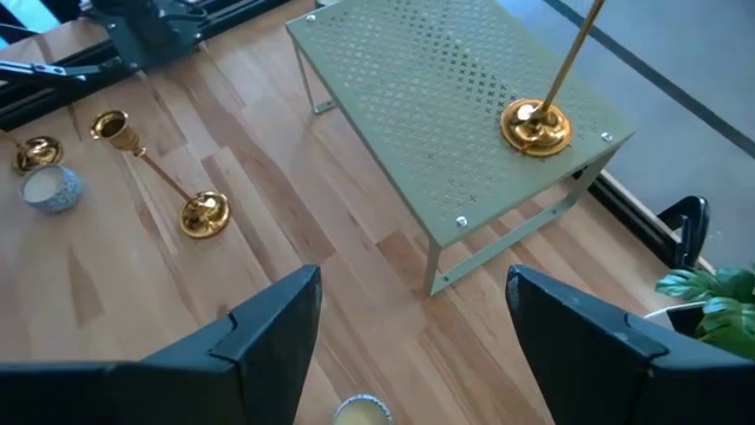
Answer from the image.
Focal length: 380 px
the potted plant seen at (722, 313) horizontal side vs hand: right
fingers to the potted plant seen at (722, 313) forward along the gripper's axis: 17.6 centimeters
